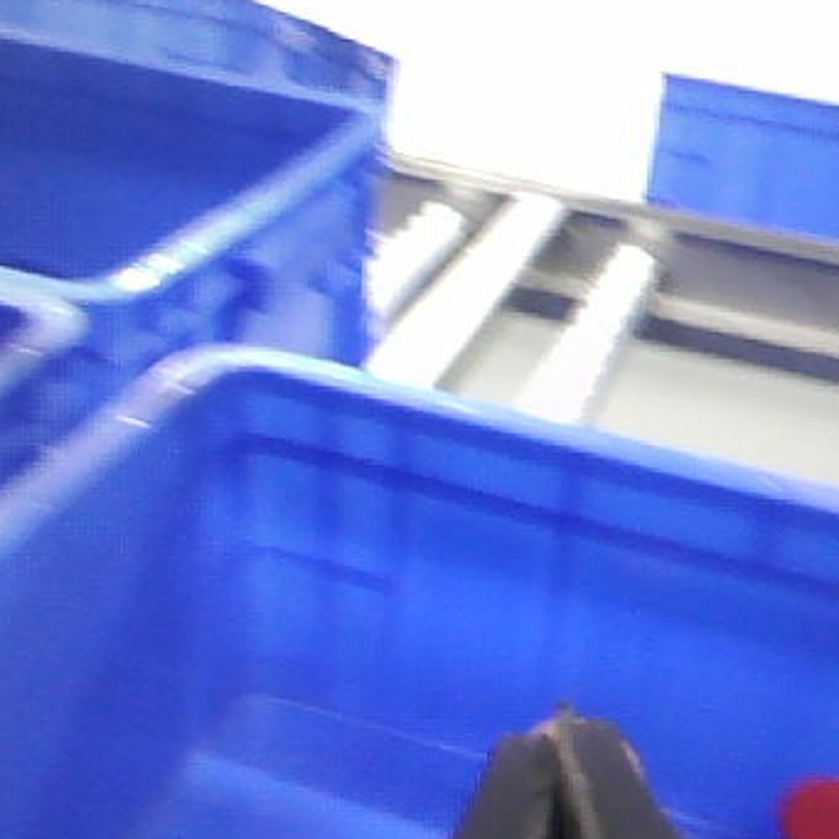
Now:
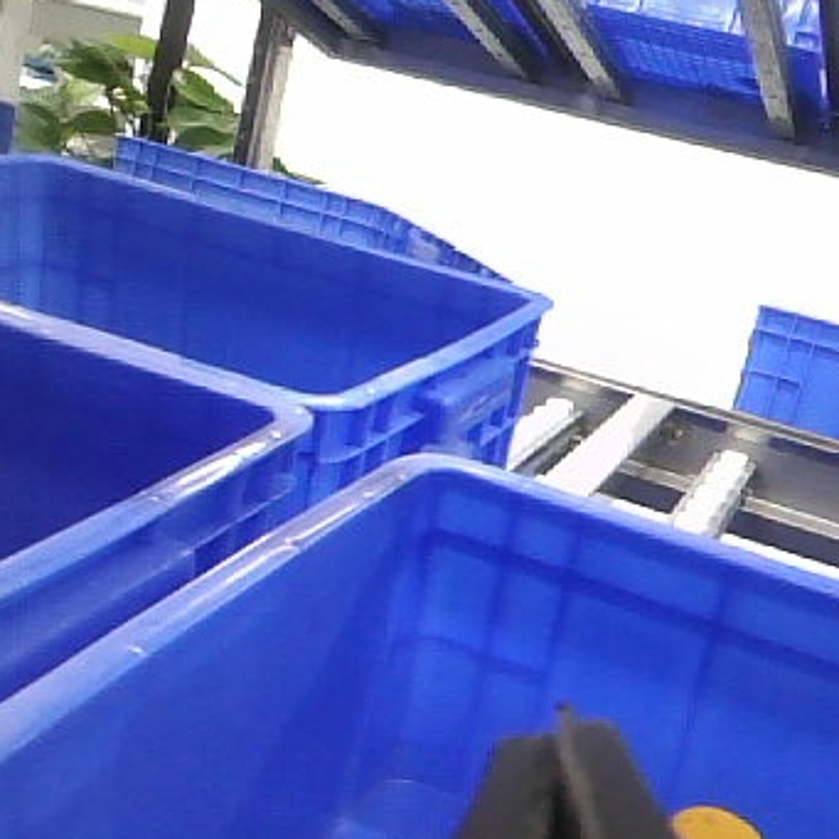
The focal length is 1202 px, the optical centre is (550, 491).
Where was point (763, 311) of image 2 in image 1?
[669, 80]
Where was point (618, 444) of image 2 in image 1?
[509, 254]
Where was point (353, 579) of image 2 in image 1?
[138, 517]
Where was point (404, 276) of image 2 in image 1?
[226, 99]
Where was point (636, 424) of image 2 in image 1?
[526, 231]
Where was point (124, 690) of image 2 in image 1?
out of view
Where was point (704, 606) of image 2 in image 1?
[552, 498]
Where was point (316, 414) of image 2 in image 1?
[94, 309]
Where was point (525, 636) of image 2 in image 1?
[364, 541]
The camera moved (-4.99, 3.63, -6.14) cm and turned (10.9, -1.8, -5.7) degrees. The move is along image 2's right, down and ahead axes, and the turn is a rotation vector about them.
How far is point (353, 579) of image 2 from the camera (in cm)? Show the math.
In image 1: (138, 517)
Lens distortion: small
Without the rotation = (138, 517) rotated by (-10.9, 1.8, 5.7) degrees = (160, 708)
Shift in x = 160 − 353 = -193 px
Pixels from centre = 160 − 550 = -390 px
Depth = (focal length × move right − pixels from centre × move ahead) / shift = (1202 × (-4.99) − (-390) × (-6.14)) / (-193) = (-5997.98 − 2394.6) / (-193) = -8392.58 / (-193) = 43.5 cm
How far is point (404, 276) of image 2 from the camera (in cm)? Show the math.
In image 1: (226, 99)
Lens distortion: small
Without the rotation = (226, 99) rotated by (-10.9, 1.8, 5.7) degrees = (307, 315)
Shift in x = 307 − 404 = -97 px
Pixels from centre = 307 − 550 = -243 px
Depth = (focal length × move right − pixels from centre × move ahead) / shift = (1202 × (-4.99) − (-243) × (-6.14)) / (-97) = (-5997.98 − 1492.02) / (-97) = -7490 / (-97) = 77.2 cm
